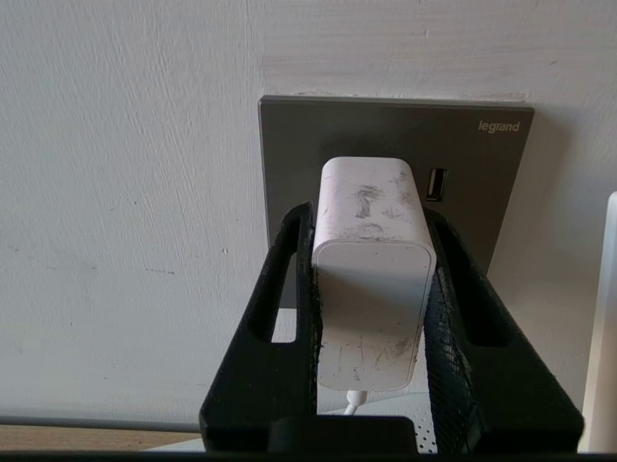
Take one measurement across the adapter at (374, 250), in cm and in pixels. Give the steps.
True span ~ 7.2 cm
Edge pixels: (374, 158), (374, 391)
Span in pixels = 391 - 158 = 233 px
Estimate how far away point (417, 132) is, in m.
0.137
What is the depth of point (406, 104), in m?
0.133
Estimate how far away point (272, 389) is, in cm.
7.2
